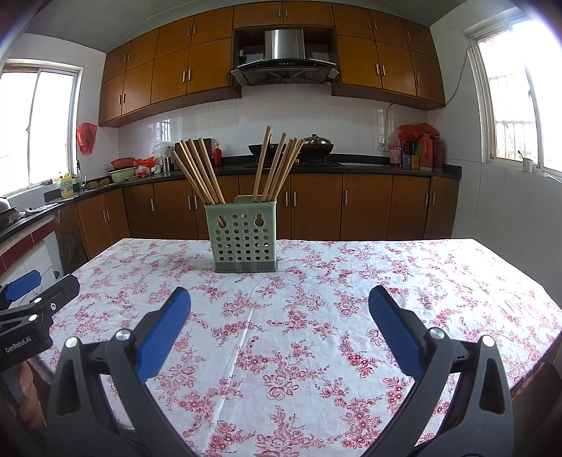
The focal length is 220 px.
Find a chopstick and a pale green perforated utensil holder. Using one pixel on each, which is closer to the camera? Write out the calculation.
Chopstick: pixel (266, 191), depth ≈ 35.3 cm
Pale green perforated utensil holder: pixel (242, 235), depth ≈ 38.9 cm
Depths: 35.3 < 38.9
Closer: chopstick
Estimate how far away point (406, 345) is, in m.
0.069
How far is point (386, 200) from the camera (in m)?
1.486
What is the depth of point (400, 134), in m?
1.737
